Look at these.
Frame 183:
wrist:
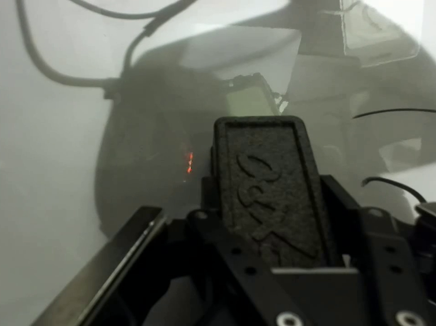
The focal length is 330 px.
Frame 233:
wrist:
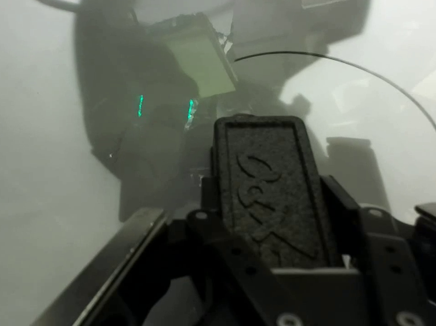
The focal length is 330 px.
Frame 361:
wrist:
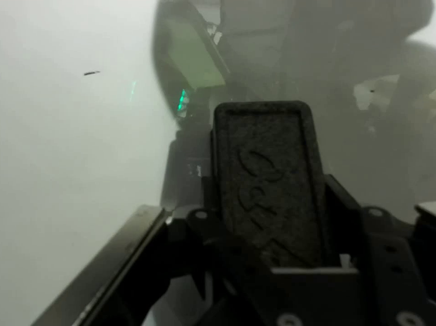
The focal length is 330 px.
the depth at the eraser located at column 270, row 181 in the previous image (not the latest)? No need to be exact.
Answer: around 15 cm
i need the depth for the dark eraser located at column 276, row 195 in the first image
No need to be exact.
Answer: around 15 cm
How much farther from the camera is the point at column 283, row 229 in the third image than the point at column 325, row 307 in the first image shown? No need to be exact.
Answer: 6 cm
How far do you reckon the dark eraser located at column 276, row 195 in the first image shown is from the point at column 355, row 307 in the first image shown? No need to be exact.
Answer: around 7 cm
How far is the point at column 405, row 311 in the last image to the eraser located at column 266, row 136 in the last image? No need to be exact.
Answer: around 10 cm
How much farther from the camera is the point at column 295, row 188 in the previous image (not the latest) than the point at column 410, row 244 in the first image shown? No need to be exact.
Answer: 4 cm
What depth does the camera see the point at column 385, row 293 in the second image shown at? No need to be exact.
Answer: around 8 cm
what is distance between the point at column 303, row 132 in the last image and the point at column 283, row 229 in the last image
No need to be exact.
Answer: around 5 cm
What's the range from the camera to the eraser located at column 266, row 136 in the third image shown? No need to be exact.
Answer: around 17 cm
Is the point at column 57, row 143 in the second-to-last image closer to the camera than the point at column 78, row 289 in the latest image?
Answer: no
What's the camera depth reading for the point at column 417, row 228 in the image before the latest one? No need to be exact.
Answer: around 12 cm
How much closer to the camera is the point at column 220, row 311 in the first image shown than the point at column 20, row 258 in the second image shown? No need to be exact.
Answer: 9 cm
